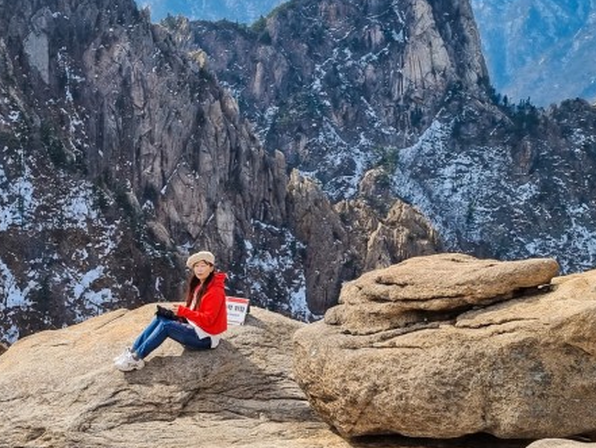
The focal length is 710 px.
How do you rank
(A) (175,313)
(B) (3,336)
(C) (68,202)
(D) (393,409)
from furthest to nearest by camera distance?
1. (C) (68,202)
2. (B) (3,336)
3. (A) (175,313)
4. (D) (393,409)

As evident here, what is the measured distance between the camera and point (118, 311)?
1907 cm

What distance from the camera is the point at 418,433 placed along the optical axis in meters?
12.7

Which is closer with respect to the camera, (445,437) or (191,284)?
(445,437)

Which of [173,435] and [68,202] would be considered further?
[68,202]

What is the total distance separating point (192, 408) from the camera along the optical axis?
560 inches

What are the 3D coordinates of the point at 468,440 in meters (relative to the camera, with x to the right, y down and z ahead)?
(2.82, 3.68, 13.17)

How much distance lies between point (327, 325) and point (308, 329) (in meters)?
0.38

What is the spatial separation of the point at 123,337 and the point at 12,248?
172 feet

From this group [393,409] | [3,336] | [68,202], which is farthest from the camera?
[68,202]

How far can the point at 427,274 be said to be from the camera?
14.1 metres

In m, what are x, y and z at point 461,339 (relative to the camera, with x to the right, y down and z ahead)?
(2.63, 1.87, 12.56)

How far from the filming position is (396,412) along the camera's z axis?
12.6 meters

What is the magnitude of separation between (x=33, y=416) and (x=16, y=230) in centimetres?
5568

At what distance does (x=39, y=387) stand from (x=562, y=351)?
32.2 feet

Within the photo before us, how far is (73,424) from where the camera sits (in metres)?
13.3

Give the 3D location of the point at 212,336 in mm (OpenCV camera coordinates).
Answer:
(-1852, 2379, 15175)

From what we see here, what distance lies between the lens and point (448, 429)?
40.8 feet

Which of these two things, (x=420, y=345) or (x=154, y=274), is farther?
(x=154, y=274)

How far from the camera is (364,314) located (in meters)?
14.0

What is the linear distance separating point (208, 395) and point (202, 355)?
1012 millimetres

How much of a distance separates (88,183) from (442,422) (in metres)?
69.8

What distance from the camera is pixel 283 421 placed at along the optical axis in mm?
14244
